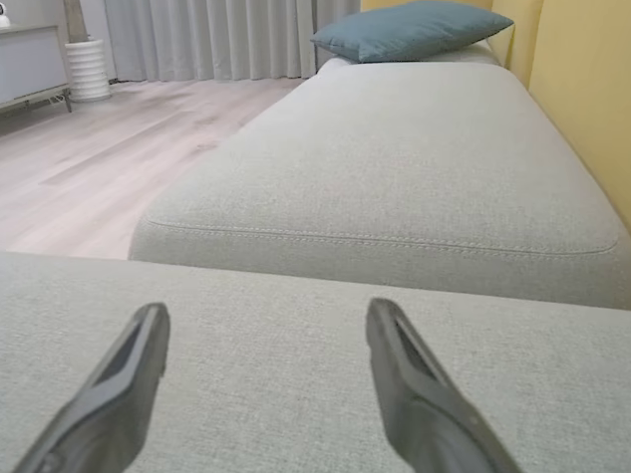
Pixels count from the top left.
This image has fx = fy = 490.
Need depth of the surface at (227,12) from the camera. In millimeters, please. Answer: 3635 millimeters or so.
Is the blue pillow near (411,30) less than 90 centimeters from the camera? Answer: no
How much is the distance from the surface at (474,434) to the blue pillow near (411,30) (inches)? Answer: About 63.3 inches apart.
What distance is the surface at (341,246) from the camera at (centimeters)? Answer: Looks like 51.6 centimeters.
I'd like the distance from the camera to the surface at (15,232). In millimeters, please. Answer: The depth is 1354 millimeters.
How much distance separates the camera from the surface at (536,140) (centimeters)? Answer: 74.2 centimeters or so.
